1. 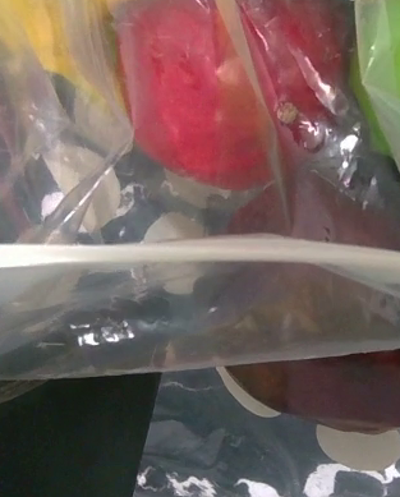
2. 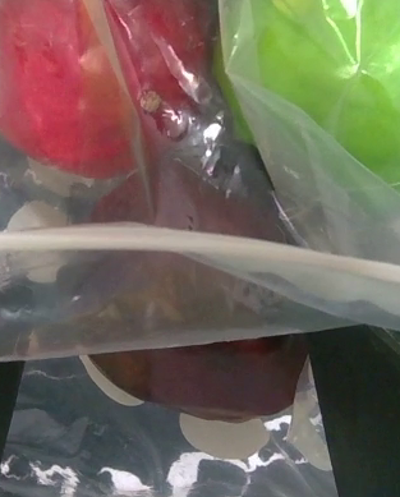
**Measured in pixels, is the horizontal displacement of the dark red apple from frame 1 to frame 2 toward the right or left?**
Left.

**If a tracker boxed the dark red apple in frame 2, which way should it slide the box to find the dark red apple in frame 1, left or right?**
Right.

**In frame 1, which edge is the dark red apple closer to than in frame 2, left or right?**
Right.

